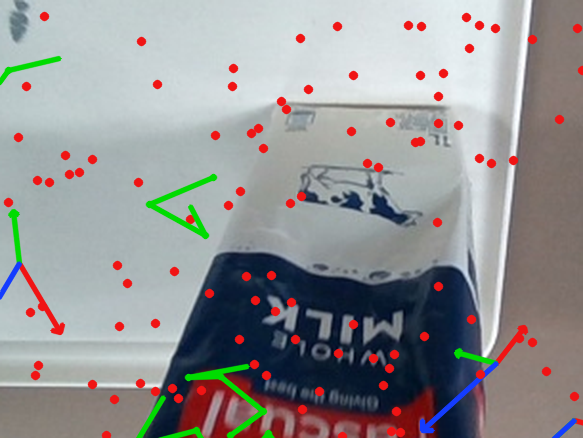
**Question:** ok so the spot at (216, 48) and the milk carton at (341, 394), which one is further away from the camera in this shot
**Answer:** The spot at (216, 48).

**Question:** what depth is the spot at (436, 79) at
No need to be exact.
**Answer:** 0.29 m.

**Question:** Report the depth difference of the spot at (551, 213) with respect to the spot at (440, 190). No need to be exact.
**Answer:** 0.08 m.

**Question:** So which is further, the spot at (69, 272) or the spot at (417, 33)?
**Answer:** The spot at (69, 272).

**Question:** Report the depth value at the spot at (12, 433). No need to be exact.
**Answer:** 0.42 m.

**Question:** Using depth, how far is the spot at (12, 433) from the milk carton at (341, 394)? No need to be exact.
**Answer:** 0.32 m.

